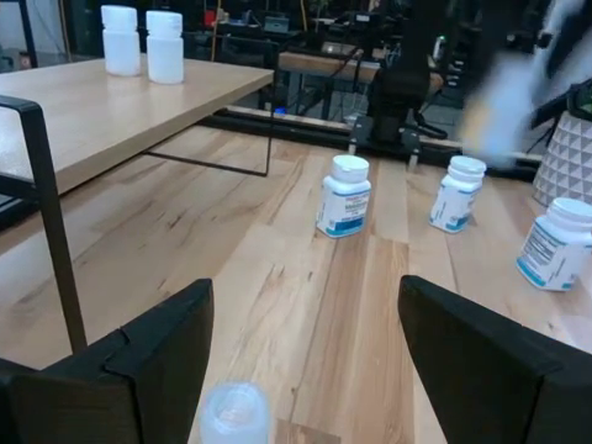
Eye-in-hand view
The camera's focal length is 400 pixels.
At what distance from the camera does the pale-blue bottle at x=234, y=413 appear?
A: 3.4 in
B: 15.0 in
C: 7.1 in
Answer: C
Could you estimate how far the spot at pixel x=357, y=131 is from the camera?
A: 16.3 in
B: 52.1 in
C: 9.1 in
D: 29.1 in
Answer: D
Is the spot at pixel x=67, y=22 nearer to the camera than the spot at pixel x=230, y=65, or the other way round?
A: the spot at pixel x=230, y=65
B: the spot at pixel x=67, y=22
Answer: A
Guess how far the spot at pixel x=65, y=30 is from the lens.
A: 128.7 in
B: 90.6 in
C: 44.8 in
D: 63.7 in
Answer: A
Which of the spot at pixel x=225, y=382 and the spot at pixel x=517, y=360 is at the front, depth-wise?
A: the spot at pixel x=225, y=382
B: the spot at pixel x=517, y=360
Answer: B
